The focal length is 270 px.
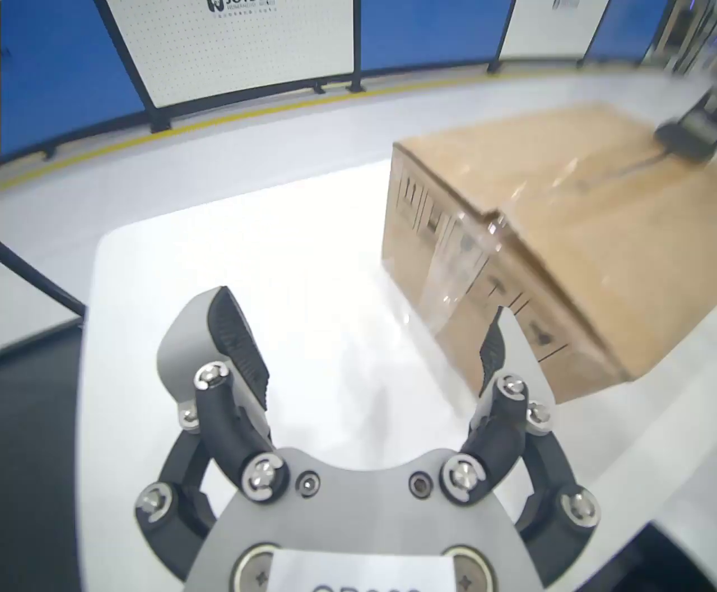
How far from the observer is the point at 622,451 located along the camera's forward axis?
0.807 feet

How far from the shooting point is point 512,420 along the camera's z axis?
74mm

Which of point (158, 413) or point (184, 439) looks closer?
point (184, 439)

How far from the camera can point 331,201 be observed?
435 mm

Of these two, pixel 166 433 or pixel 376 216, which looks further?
pixel 376 216

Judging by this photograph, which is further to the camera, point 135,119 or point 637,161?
point 135,119

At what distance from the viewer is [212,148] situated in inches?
62.94

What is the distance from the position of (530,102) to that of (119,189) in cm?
301.5

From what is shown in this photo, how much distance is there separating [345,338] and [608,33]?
4639 mm

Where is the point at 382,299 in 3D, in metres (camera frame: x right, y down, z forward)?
(0.022, 0.005, 0.338)

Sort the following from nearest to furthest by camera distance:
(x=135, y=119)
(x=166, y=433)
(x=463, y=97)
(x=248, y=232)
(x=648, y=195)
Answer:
1. (x=648, y=195)
2. (x=166, y=433)
3. (x=248, y=232)
4. (x=135, y=119)
5. (x=463, y=97)

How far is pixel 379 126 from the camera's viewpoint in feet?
5.883

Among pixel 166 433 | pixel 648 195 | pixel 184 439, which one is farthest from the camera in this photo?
pixel 166 433

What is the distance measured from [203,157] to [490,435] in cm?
198.0

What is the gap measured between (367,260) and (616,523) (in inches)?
14.86

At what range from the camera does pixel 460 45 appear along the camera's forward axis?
2.168 meters

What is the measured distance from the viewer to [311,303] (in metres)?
0.333

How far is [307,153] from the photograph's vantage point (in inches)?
62.73

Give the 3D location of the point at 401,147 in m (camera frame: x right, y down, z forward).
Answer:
(0.031, -0.127, 0.227)

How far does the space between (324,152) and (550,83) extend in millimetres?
2508

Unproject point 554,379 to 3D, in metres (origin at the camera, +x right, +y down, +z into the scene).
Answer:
(0.124, 0.055, 0.171)

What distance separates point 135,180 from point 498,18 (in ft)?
10.046

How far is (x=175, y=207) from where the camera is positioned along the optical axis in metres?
1.306
